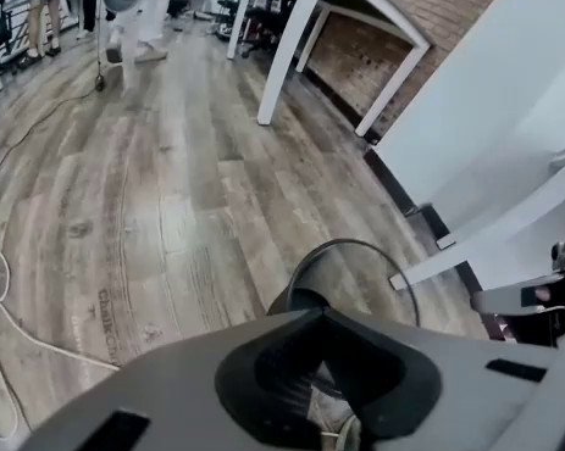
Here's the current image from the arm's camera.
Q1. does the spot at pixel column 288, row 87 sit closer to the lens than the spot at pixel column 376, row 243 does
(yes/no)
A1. no

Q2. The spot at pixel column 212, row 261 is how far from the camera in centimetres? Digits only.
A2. 47.0

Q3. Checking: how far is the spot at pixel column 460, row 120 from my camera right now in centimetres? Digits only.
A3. 46.1

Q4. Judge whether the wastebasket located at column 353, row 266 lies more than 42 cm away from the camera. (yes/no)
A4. yes

